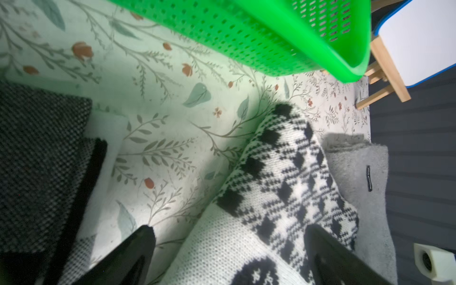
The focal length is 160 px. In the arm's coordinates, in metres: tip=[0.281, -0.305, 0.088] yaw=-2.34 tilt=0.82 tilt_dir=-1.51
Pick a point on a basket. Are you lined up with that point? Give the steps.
Basket: at (312, 40)
Spot straight below the gripper: (185, 205)
Error right in the picture ≈ 0.041 m
Error up in the picture ≈ 0.110 m
Picture right, in the arm's axes = (cos(yaw), sin(yaw)) = (cos(-2.34), sin(-2.34)) = (-0.696, -0.718)
Picture up, in the arm's axes = (-sin(yaw), cos(yaw)) = (0.718, -0.696)
Move = error right × picture right + error up × picture up = 0.041 × (-0.696, -0.718) + 0.110 × (0.718, -0.696) = (0.050, -0.106) m
New position = tip + move = (0.281, -0.305) + (0.050, -0.106) = (0.331, -0.411) m
Length of the move = √(0.050² + (-0.106)²) = 0.117 m
Lined up (within 0.02 m)? 0.117 ≥ 0.02, so no
